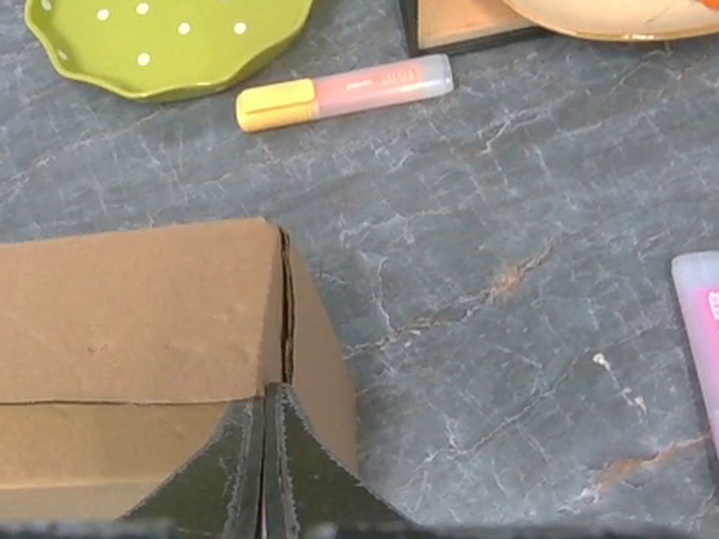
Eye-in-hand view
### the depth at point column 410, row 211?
Roughly 368 mm.

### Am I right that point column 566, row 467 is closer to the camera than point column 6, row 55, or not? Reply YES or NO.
YES.

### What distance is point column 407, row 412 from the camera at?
Roughly 333 mm.

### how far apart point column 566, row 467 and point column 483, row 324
Roughly 75 mm.

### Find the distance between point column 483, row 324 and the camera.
Roughly 345 mm.

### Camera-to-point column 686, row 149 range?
Roughly 367 mm.

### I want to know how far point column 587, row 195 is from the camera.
Roughly 363 mm.

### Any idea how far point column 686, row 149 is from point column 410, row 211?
Roughly 139 mm.

